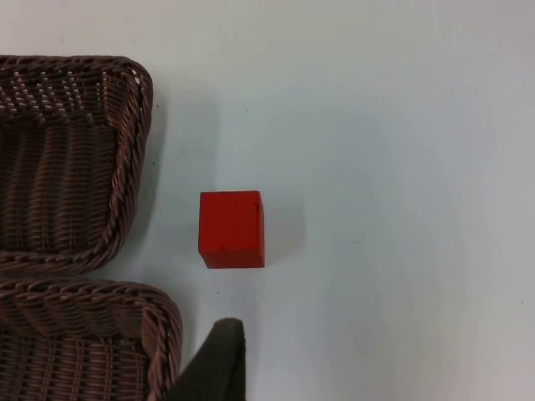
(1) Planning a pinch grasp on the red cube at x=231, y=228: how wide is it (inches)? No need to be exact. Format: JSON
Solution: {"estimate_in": 2}
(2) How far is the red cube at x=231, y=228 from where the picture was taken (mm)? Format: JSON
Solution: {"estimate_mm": 391}
